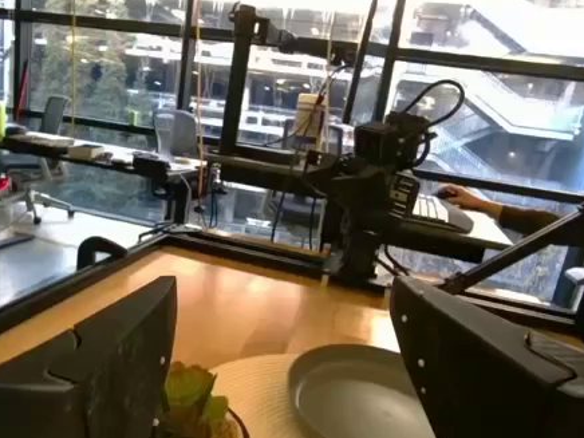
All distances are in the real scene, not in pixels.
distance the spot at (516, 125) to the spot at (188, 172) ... 7 feet.
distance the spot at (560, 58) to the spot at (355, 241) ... 10 feet.
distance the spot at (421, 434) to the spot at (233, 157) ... 3 feet.
